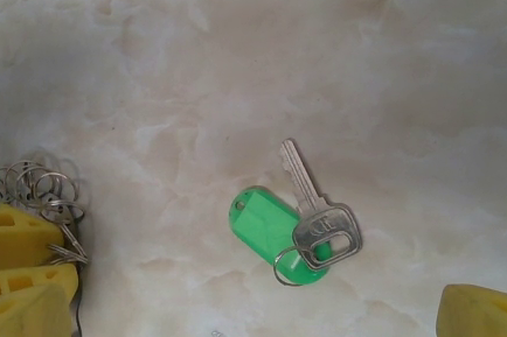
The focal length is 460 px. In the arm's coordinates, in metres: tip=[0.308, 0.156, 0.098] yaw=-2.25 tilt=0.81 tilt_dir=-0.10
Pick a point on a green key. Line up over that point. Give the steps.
Green key: at (263, 219)
Spot straight below the gripper: (373, 271)
Gap right in the image ~ -0.043 m
Gap up in the image ~ 0.019 m
Image right, in the arm's axes = (cos(yaw), sin(yaw)) = (cos(-2.25), sin(-2.25)) = (-0.628, -0.778)
Image up, in the arm's axes = (-sin(yaw), cos(yaw)) = (0.778, -0.628)
Move = gap right * image right + gap up * image up = -0.043 * (-0.628, -0.778) + 0.019 * (0.778, -0.628) = (0.042, 0.022) m
Goal = tip + move = (0.308, 0.156) + (0.042, 0.022) = (0.350, 0.178) m
Distance to move = sqrt(0.042**2 + 0.022**2) = 0.047 m
Lined up to begin with (within 0.02 m)? 0.047 >= 0.02, so no
